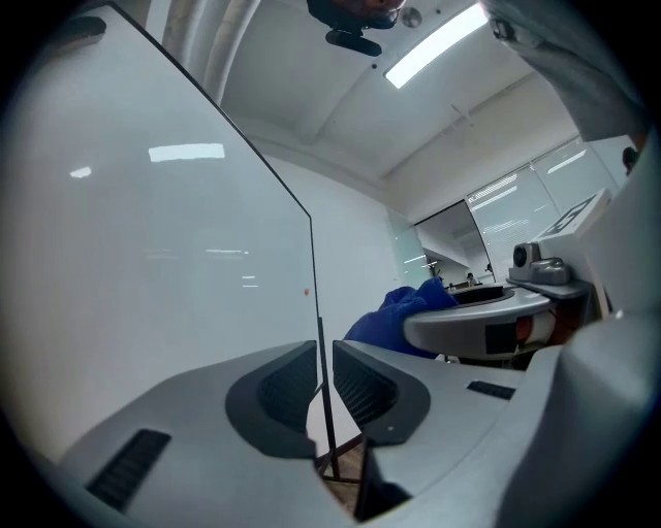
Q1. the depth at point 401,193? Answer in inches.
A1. Looks like 101.6 in.

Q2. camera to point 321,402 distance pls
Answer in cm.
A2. The camera is 58.0 cm from point 321,402.

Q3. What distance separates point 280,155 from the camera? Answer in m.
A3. That's 1.421 m.

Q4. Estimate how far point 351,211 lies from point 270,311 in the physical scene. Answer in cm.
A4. It's about 139.5 cm.

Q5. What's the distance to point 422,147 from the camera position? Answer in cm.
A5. Point 422,147 sits about 207.8 cm away.

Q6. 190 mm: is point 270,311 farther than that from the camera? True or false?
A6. true

